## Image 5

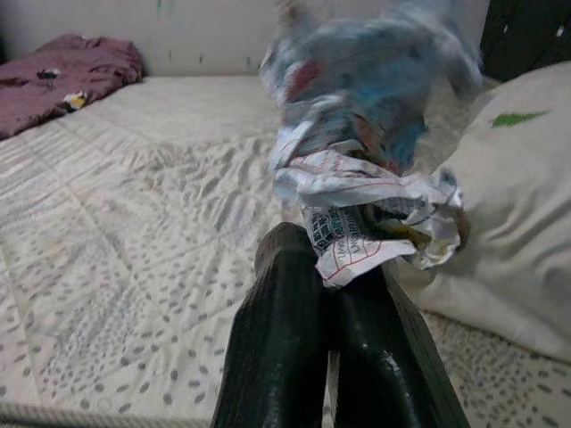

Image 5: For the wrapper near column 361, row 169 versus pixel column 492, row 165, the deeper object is pixel column 492, row 165.
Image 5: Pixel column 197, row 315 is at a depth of 31.2 centimeters.
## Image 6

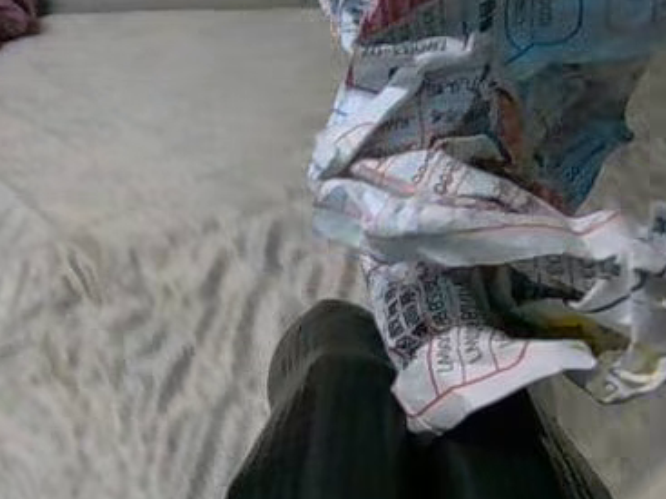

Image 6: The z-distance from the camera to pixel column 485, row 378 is 6.3 centimeters.
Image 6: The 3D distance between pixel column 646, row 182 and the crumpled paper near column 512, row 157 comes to 71.0 centimeters.
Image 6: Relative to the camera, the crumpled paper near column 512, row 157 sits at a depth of 8.5 centimeters.
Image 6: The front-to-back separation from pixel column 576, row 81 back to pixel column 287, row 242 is 58.2 centimeters.
